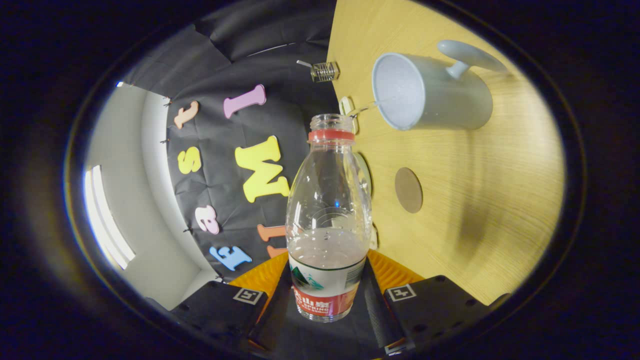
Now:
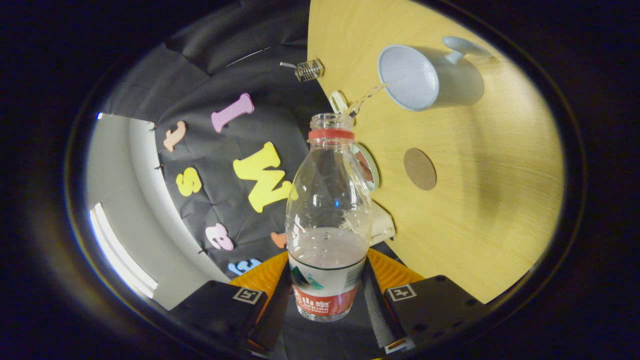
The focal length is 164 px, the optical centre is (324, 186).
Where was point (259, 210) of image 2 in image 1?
[251, 200]
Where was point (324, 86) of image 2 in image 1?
[337, 89]
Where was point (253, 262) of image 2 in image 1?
[234, 249]
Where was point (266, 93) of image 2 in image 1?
[281, 87]
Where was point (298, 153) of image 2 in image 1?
[299, 151]
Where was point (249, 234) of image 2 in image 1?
[237, 221]
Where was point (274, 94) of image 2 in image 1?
[288, 89]
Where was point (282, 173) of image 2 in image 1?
[280, 168]
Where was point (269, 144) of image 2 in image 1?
[273, 137]
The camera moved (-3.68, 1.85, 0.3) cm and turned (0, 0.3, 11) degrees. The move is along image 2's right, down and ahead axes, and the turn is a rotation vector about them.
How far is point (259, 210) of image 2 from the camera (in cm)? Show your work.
Match in image 1: (251, 200)
Lens distortion: small
Without the rotation = (251, 200) rotated by (0, -0.3, -11) degrees = (254, 214)
Disparity in x = 254 - 259 = -5 px, too small to triangulate
Depth by eye ~ 89.0 cm
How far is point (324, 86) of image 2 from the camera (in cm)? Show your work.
Match in image 1: (337, 89)
Lens distortion: too large to triangulate
Depth by eye ~ 60.3 cm
